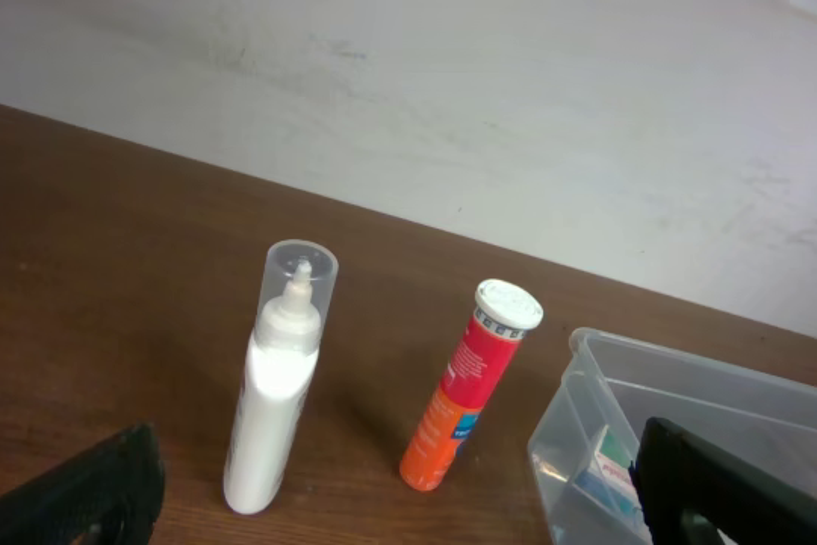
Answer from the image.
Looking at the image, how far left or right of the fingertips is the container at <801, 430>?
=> 294 mm to the right.
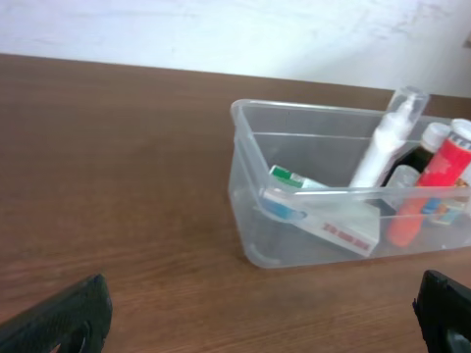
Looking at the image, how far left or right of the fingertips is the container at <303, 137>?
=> 39 mm to the right.
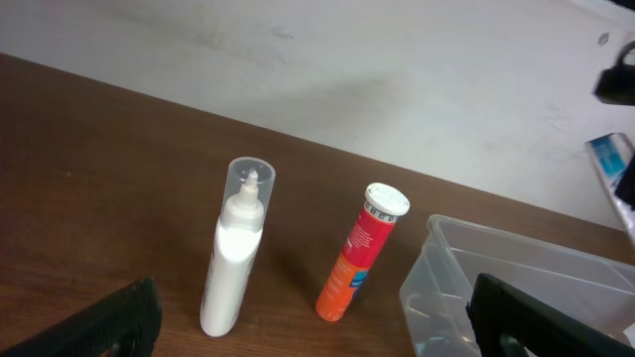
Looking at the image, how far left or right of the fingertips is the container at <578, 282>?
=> 294 mm to the right.
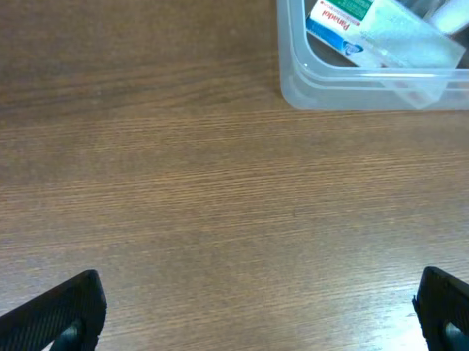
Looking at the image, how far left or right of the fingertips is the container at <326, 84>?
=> 37 mm to the right.
